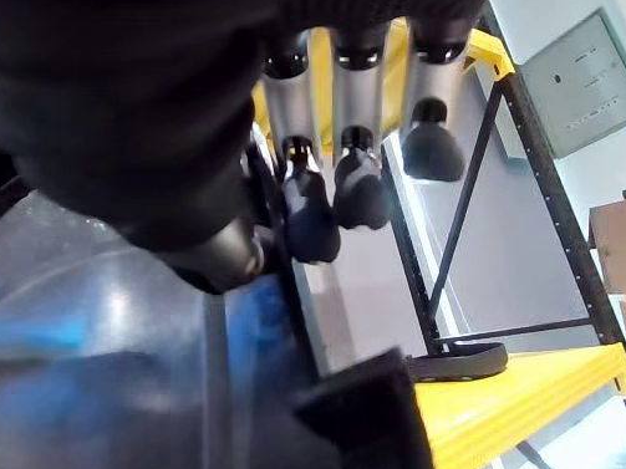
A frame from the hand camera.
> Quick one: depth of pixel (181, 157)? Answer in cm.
7 centimetres
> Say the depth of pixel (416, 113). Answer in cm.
13 centimetres
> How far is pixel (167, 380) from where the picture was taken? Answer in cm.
13 centimetres
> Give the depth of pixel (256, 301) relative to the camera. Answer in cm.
13 centimetres
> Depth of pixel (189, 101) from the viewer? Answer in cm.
6 centimetres
